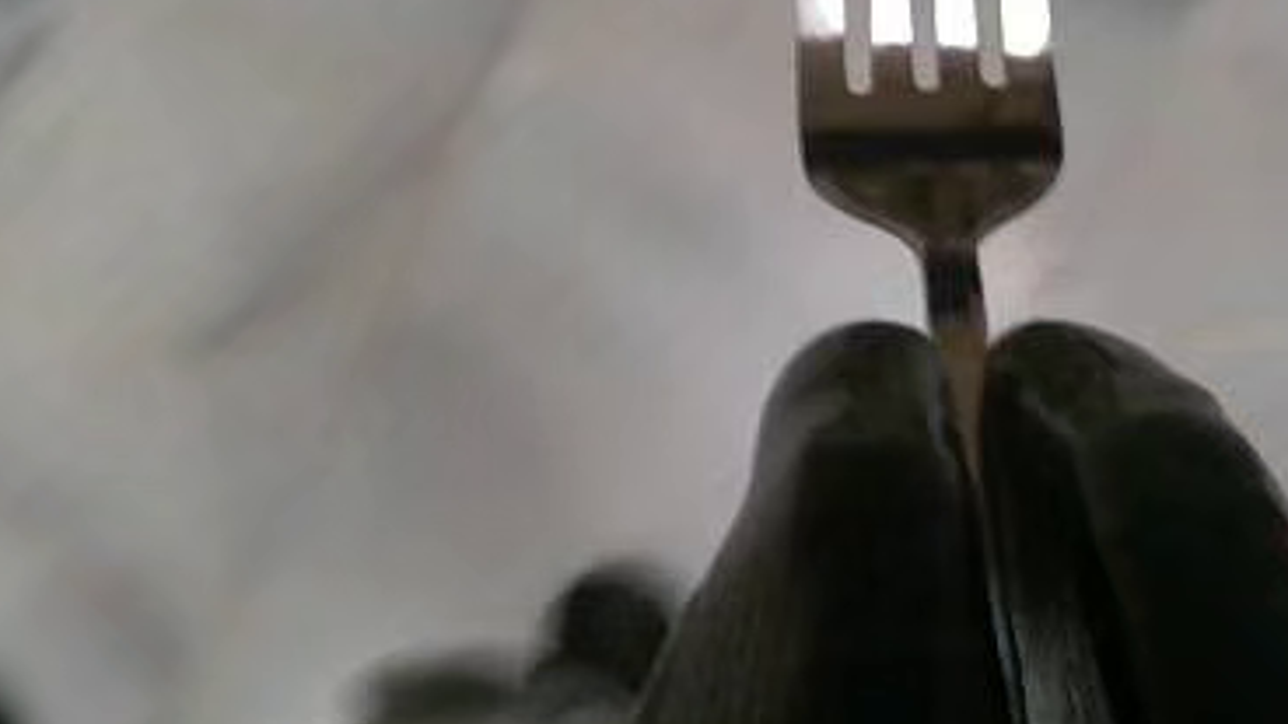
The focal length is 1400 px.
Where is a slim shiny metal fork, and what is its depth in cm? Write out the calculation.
Position in the image: (936, 145)
Edge pixels: (803, 122), (1054, 100)
Size in pixels = √((1054 − 803)² + (122 − 100)²) = 252 px
Actual size ≈ 2.2 cm
Distance = focal length × actual size ÷ size in pixels = 1400 × 2.2 ÷ 252 = 12.2 cm
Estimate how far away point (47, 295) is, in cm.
65.5
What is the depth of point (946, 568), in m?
0.063
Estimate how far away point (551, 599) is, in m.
0.630
